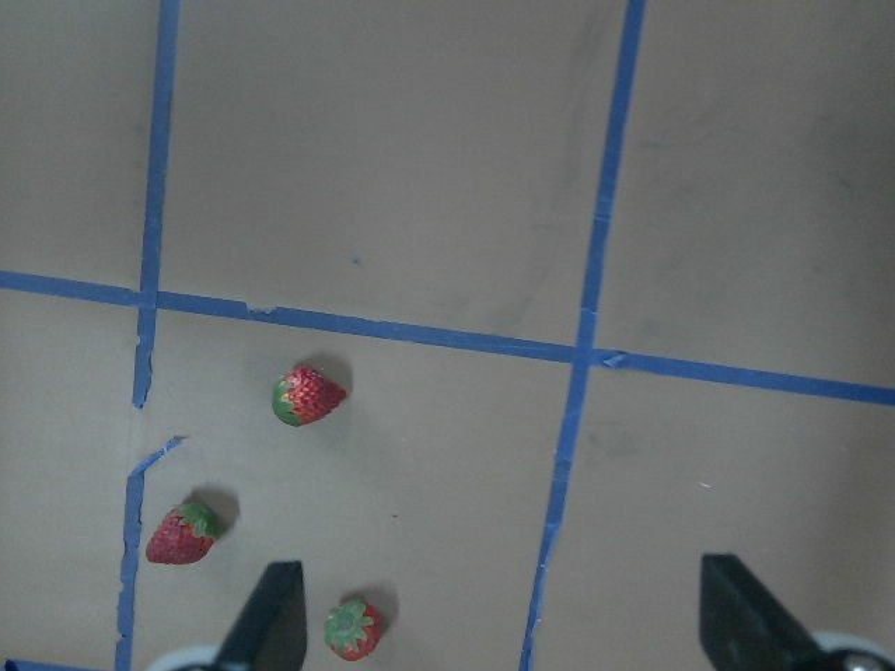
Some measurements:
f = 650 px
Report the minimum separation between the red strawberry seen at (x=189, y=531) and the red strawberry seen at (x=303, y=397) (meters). 0.07 meters
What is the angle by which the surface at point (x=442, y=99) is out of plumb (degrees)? 90°
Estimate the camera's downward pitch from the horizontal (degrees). 81°
